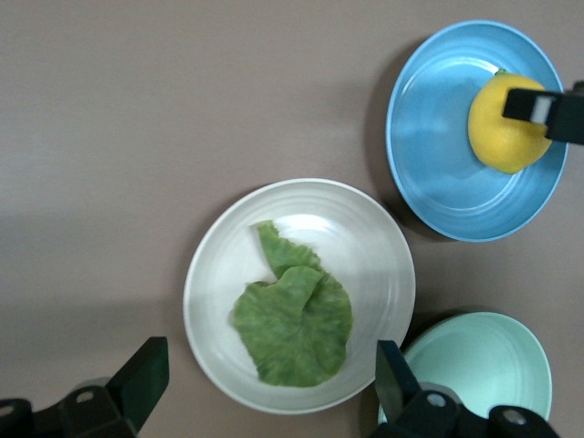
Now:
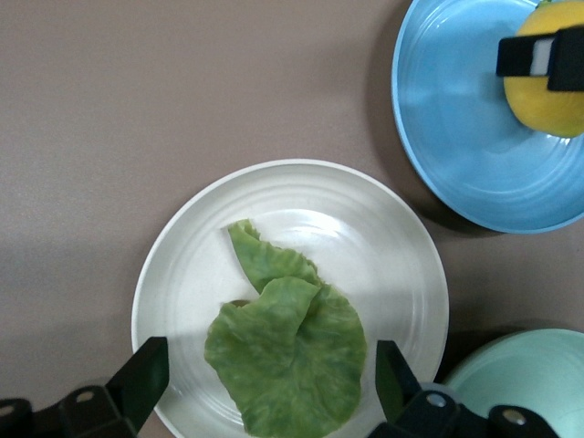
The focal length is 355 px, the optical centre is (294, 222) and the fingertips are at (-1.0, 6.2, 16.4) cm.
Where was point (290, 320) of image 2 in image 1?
[300, 298]
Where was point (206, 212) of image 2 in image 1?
[240, 214]
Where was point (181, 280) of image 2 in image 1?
[218, 264]
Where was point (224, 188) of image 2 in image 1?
[255, 197]
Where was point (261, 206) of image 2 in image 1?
[281, 210]
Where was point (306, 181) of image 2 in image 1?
[316, 193]
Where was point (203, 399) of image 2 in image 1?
[230, 354]
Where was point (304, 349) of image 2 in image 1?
[307, 320]
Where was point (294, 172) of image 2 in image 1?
[308, 187]
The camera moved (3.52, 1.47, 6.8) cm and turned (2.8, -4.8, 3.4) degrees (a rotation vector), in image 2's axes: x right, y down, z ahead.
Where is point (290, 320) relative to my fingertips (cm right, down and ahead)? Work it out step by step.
In image 1: (300, 298)
Lens distortion: small
Corrected for the turn = (300, 298) rotated by (-2.8, 4.8, -3.4) degrees = (335, 315)
Parallax in x = 335 - 290 = 45 px
Pixels from centre = 335 - 294 = 41 px
Depth = (focal length × move right - pixels from centre × move ahead) / parallax = (355 × 3.52 - 41 × 6.8) / 45 = (1249.6 - 278.8) / 45 = 970.8 / 45 = 21.6 cm
Right of the camera = (x - centre x) × depth / focal length = (290 - 294) × 21.6 / 355 = -0.2 cm
Down from the camera = (y - centre y) × depth / focal length = (320 - 222) × 21.6 / 355 = 6.0 cm
From the fingertips = (right, down, depth) - fingertips = (-0.2, 6.0, 21.6) - (-1.0, 6.2, 16.4) = (0.8, -0.2, 5.2) cm
Between the fingers? no
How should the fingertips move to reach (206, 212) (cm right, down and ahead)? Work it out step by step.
In image 1: (240, 214)
Lens distortion: small
Corrected for the turn = (240, 214) rotated by (-2.8, 4.8, -3.4) degrees = (270, 234)
Parallax in x = 270 - 206 = 64 px
Pixels from centre = 270 - 294 = -24 px
Depth = (focal length × move right - pixels from centre × move ahead) / parallax = (355 × 3.52 - (-24) × 6.8) / 64 = (1249.6 - (-163.2)) / 64 = 1412.8 / 64 = 22.1 cm
Right of the camera = (x - centre x) × depth / focal length = (206 - 294) × 22.1 / 355 = -5.5 cm
Down from the camera = (y - centre y) × depth / focal length = (212 - 222) × 22.1 / 355 = -0.6 cm
From the fingertips = (right, down, depth) - fingertips = (-5.5, -0.6, 22.1) - (-1.0, 6.2, 16.4) = (-4.5, -6.8, 5.7) cm
Between the fingers? no
